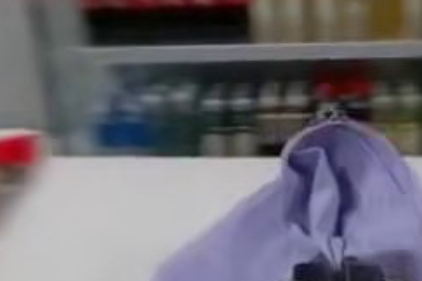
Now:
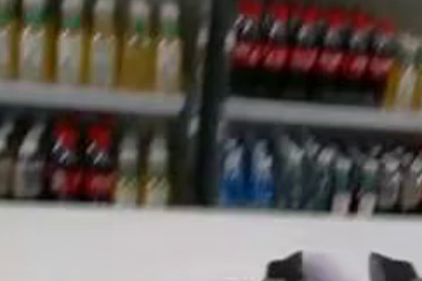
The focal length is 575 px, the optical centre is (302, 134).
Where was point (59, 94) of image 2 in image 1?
[317, 49]
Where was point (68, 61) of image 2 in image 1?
[324, 17]
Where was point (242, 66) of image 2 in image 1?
out of view
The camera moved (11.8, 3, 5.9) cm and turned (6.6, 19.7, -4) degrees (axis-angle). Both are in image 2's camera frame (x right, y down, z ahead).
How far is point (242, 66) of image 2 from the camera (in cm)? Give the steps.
Same point in image 1: out of view, so can't triangulate
Estimated depth ~ 139.4 cm
